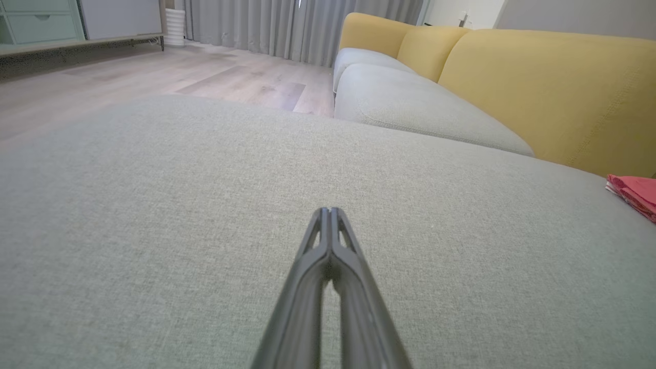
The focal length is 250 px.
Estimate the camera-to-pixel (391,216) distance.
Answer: About 234 mm
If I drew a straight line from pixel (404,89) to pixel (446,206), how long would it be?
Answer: About 752 mm
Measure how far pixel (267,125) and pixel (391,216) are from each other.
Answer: About 226 mm
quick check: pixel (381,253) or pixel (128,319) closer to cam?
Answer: Pixel (128,319)
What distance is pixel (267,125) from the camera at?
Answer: About 357 mm
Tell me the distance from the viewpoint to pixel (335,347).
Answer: About 141 mm
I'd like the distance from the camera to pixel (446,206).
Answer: About 260 mm
